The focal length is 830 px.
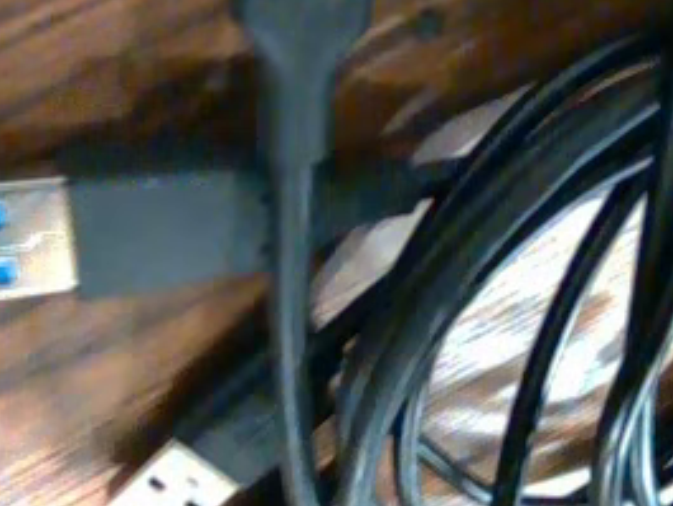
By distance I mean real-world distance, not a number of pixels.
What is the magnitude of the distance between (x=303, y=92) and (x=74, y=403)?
0.049 metres

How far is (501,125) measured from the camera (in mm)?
94

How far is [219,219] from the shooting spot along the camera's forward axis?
0.275 feet

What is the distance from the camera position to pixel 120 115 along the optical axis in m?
0.081

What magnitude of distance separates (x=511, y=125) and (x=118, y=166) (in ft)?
0.141

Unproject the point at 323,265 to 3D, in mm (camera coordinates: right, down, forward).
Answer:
(-1, 2, 101)

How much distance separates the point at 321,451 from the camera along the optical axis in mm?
110

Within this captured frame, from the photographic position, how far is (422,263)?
0.088 meters

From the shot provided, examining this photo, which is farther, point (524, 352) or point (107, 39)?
point (524, 352)

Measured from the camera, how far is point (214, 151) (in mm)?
82

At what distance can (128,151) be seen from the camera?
0.081 m

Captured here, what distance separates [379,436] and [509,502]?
27 mm

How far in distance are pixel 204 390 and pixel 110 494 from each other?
0.065 feet

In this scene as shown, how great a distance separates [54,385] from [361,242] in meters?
0.040

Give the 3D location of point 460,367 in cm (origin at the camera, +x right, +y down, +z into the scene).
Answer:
(1.9, 1.8, 12.4)

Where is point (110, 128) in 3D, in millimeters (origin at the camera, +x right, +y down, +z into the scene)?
(-21, -12, 81)

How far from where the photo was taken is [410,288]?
0.088 meters

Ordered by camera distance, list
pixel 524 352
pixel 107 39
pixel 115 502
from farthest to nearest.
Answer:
pixel 524 352 > pixel 115 502 > pixel 107 39

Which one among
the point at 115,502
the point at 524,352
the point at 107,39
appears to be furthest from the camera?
the point at 524,352

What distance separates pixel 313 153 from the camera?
0.077 metres

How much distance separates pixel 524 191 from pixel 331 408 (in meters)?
0.036

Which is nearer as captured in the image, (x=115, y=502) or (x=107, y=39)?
(x=107, y=39)

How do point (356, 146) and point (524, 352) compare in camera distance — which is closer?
point (356, 146)
